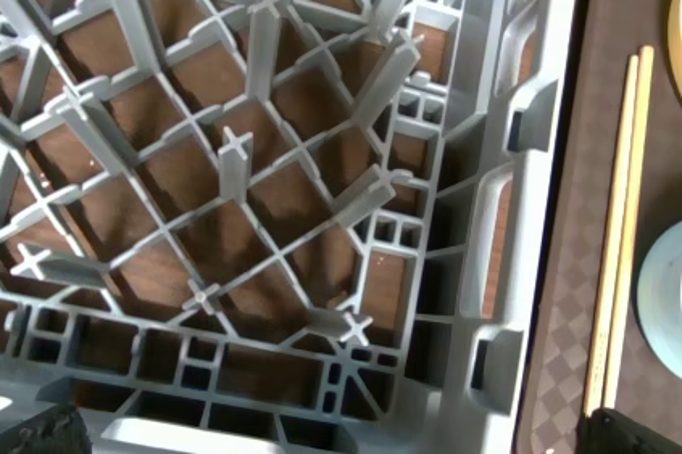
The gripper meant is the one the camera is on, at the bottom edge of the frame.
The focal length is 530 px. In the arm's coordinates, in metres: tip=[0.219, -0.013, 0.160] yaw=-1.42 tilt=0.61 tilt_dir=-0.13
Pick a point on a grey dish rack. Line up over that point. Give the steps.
Grey dish rack: pixel (365, 437)
Where the gripper would land: (261, 363)
Offset right in the picture ≈ 0.043 m
Offset up in the picture ≈ -0.029 m
Picture right, in the arm's axes = (cos(yaw), sin(yaw)) = (cos(-1.42), sin(-1.42)) = (0.150, -0.989)
Picture up, in the arm's axes = (-sin(yaw), cos(yaw)) = (0.989, 0.150)
Move = offset right × picture right + offset up × picture up = 0.043 × (0.150, -0.989) + (-0.029) × (0.989, 0.150) = (-0.022, -0.047) m
New position = tip + move = (0.219, -0.013) + (-0.022, -0.047) = (0.197, -0.060) m
Length of the move = √((-0.022)² + (-0.047)²) = 0.052 m
Lined up already (within 0.02 m)? 0.052 ≥ 0.02, so no
